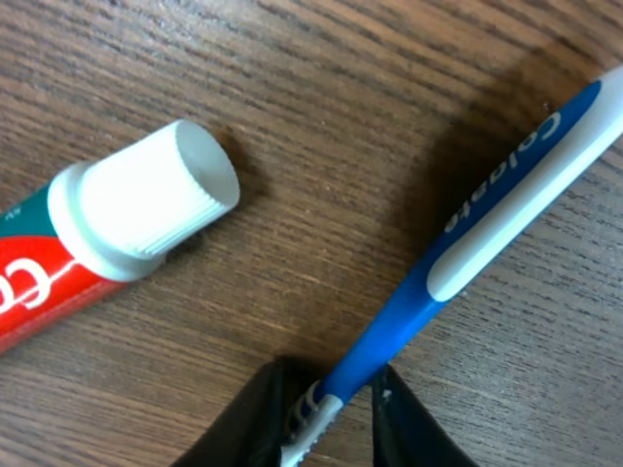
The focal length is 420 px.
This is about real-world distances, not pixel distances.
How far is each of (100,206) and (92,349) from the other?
52mm

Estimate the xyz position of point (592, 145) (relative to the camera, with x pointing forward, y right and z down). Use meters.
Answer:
(0.059, 0.041, -0.013)

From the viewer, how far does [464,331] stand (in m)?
0.09

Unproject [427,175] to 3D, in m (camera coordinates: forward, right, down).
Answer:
(0.079, 0.022, -0.011)

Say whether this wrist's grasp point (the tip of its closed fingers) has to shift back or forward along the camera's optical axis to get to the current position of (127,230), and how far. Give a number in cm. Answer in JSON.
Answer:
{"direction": "back", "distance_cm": 2.8}

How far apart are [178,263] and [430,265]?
2.04 inches

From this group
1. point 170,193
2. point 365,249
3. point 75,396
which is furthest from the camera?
point 75,396

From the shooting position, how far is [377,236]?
8.5 centimetres

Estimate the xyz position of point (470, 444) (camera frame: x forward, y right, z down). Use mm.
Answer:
(106, 41, 55)

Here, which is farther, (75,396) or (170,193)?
(75,396)

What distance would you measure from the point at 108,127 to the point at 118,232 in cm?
2.5

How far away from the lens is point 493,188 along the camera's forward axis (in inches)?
2.61

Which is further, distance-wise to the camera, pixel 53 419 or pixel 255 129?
pixel 53 419

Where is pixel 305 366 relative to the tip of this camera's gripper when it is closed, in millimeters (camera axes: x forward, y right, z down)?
(4, -5, -3)

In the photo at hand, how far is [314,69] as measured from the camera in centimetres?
7.3

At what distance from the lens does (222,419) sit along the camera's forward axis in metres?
0.07

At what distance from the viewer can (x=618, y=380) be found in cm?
9.6

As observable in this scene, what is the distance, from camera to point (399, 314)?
0.07 m

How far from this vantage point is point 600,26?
67 millimetres

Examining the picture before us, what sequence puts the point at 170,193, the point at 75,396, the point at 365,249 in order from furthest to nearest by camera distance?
the point at 75,396
the point at 365,249
the point at 170,193

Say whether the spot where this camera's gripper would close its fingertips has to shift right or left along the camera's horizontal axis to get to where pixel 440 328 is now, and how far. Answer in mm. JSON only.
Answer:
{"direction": "right", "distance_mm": 26}

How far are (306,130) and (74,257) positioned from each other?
44 mm

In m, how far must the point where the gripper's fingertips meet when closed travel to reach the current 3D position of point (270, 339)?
0.02

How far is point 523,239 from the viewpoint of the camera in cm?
8.3

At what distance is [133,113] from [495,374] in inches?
3.77

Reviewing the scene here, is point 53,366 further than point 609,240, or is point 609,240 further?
point 53,366
